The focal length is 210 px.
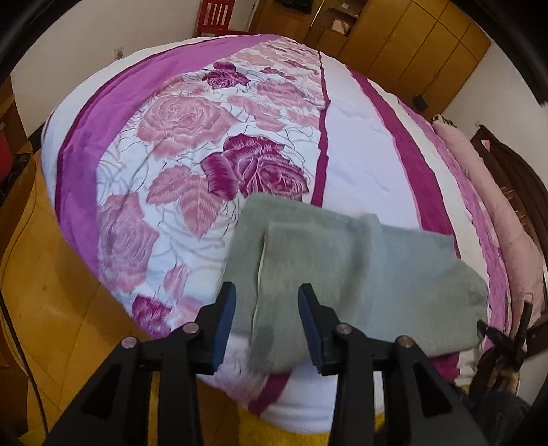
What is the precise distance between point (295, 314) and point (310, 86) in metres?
0.500

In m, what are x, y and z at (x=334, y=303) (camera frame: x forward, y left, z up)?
(0.191, -0.069, -0.068)

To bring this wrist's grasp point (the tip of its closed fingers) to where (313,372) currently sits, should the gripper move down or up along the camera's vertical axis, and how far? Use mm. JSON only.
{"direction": "down", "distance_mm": 82}

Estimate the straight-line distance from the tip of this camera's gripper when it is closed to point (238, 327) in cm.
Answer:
6.0

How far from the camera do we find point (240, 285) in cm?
18.5

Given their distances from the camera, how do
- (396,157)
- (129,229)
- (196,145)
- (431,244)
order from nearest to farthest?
(129,229)
(196,145)
(431,244)
(396,157)

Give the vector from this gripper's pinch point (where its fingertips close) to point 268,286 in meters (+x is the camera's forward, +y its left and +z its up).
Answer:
(0.057, -0.004, -0.013)

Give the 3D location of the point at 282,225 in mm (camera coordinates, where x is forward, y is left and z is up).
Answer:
(216, -18, 9)

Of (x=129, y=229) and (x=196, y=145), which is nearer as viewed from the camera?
(x=129, y=229)

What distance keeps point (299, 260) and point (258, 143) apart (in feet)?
0.506

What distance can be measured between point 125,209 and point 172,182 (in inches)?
2.42

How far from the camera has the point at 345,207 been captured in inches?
9.77

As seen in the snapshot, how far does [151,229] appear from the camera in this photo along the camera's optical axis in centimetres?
19.7

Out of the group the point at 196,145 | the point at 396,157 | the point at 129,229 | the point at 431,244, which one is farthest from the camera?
the point at 396,157

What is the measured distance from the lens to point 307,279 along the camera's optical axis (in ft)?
0.649

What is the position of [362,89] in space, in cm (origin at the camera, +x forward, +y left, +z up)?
(67.3, -42.4, 62.5)

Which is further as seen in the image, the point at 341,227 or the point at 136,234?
the point at 341,227

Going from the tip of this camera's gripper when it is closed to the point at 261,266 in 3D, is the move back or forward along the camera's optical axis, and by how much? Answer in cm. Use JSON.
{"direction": "forward", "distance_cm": 6.5}

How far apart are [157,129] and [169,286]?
7.37 inches

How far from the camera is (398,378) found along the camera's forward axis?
0.050 metres

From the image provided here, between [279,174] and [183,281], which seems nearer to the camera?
[183,281]

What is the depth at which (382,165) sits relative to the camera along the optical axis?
0.335 metres

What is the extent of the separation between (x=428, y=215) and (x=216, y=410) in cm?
73.9

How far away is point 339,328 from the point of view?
75 mm

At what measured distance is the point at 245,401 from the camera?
14.6 cm

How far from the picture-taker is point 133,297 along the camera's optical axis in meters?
0.196
